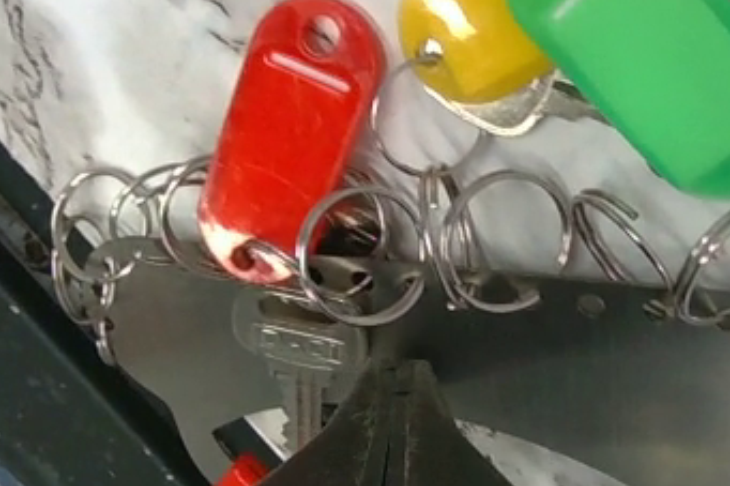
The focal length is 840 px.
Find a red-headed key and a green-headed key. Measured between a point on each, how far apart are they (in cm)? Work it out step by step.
Red-headed key: pixel (311, 76), depth: about 13.2 cm
Green-headed key: pixel (634, 22), depth: about 11.0 cm
Gap in the image plane: about 4.6 cm
Depth gap = 13.2 - 11.0 = 2.2 cm
Straight-line distance = sqrt(gap in the image plane^2 + depth gap^2) = sqrt(4.6^2 + 2.2^2) = 5.1 cm
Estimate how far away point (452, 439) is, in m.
0.104
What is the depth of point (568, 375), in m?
0.143
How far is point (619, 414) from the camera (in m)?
0.142
